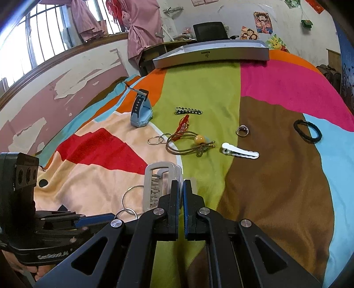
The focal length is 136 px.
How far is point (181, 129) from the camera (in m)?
0.25
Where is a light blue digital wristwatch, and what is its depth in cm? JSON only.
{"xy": [140, 114], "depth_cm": 27.1}
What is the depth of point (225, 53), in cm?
25.3
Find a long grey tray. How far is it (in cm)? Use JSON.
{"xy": [210, 55], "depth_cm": 27.4}
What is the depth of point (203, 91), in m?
0.29
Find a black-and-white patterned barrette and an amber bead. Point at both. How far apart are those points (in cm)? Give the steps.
Black-and-white patterned barrette: pixel (188, 111), depth ≈ 27.9 cm
Amber bead: pixel (200, 139), depth ≈ 20.2 cm
Offset across the image ≈ 6.6 cm
Depth offset = 27.9 − 20.2 = 7.7 cm
Total distance = √(offset across the image² + depth offset²) = √(6.6² + 7.7²) = 10.1 cm
